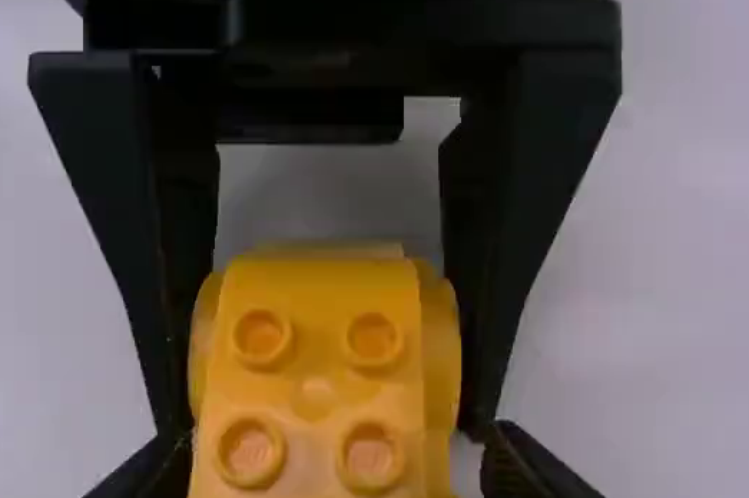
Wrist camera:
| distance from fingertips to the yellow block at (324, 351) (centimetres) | 2 |
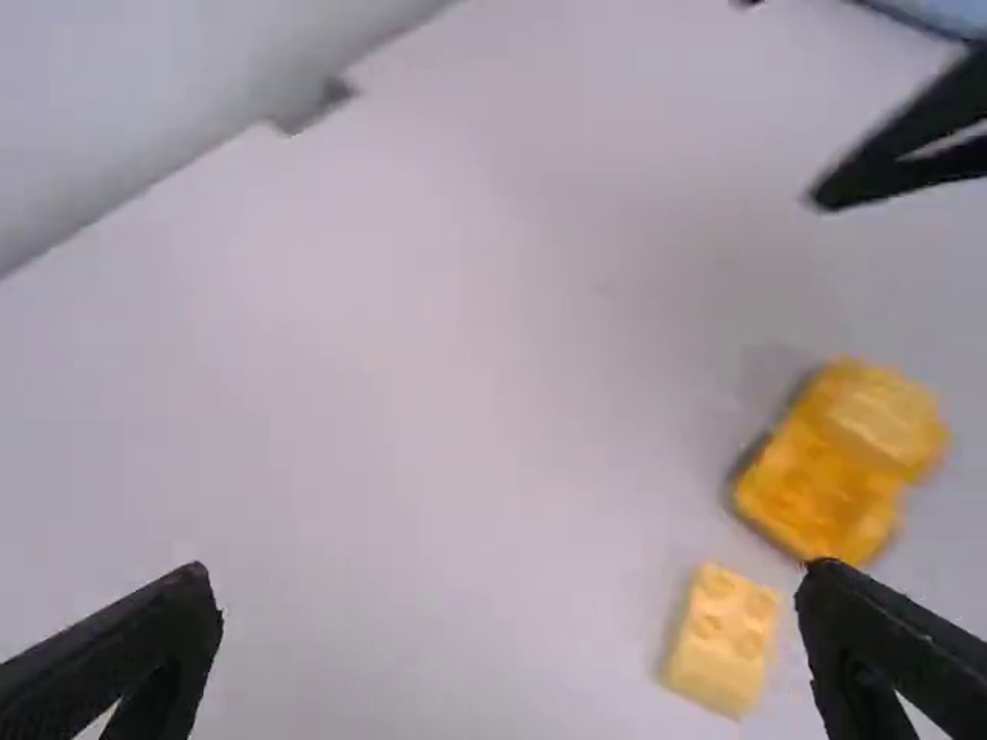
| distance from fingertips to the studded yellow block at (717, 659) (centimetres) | 16 |
